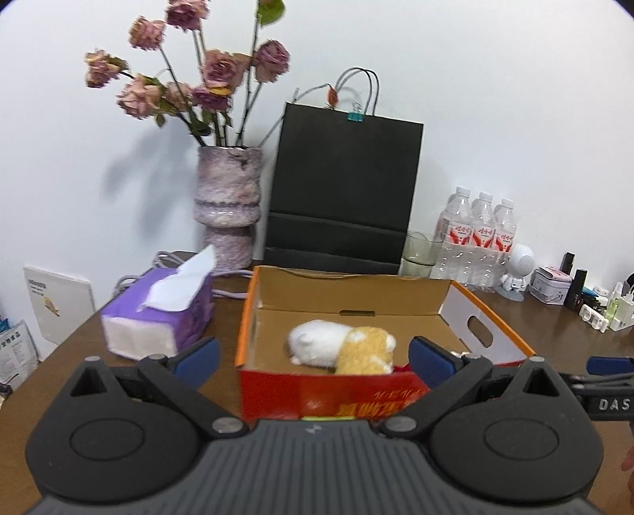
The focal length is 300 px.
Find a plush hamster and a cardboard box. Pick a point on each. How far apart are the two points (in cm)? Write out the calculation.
Plush hamster: at (316, 342), depth ≈ 31.4 cm
Cardboard box: at (436, 310), depth ≈ 48.6 cm
Offset in the image plane ≈ 21.2 cm
Depth offset = 48.6 - 31.4 = 17.2 cm
Straight-line distance = √(offset in the image plane² + depth offset²) = √(21.2² + 17.2²) = 27.3 cm
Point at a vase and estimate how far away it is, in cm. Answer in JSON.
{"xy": [228, 190], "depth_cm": 49.2}
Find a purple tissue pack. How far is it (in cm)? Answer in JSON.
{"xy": [137, 331], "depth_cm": 27.0}
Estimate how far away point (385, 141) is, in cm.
47.3
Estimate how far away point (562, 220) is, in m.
0.60
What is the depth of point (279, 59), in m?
0.37
